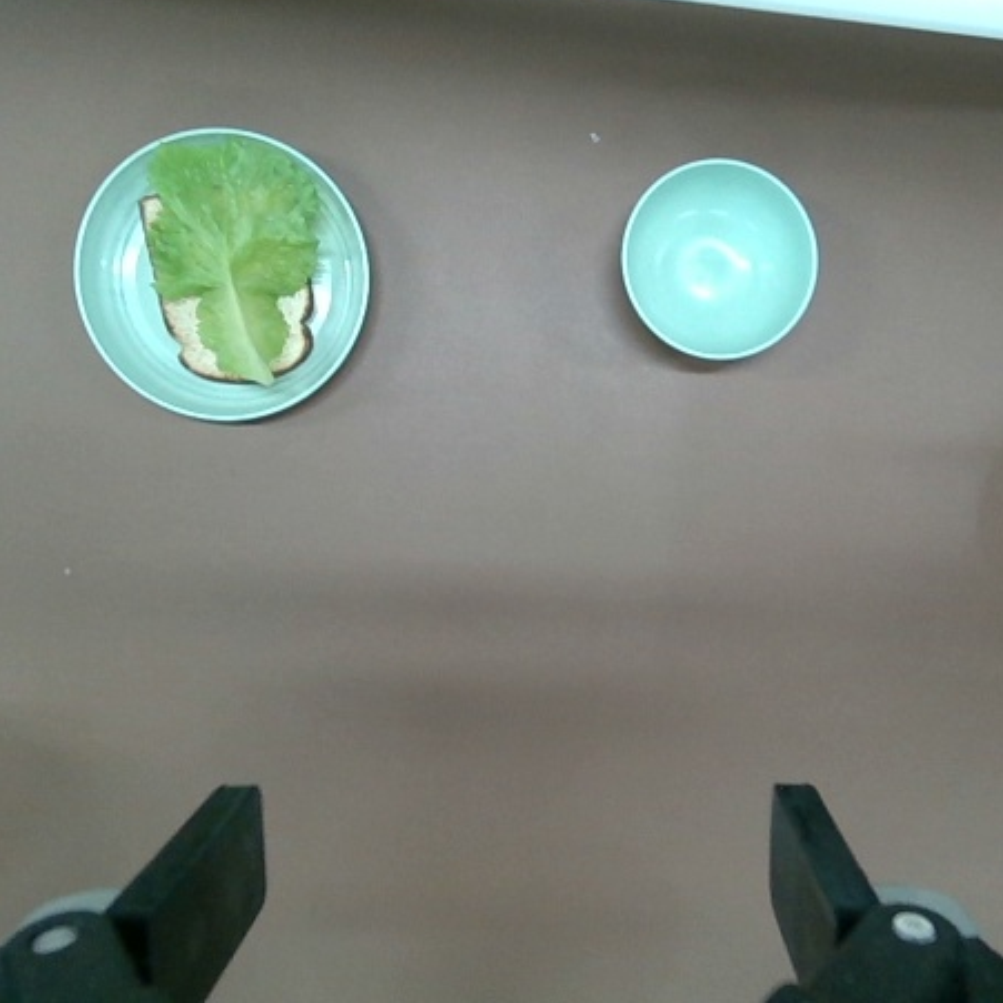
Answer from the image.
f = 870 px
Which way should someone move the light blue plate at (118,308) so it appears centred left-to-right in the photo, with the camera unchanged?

right

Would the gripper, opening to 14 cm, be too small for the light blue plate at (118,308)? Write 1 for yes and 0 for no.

1

